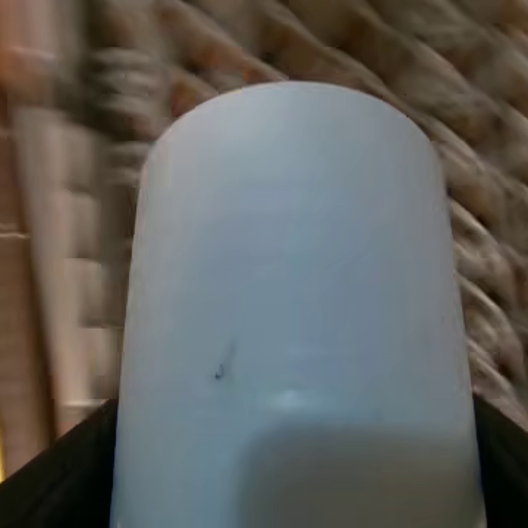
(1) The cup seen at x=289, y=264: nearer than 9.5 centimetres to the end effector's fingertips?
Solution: Yes.
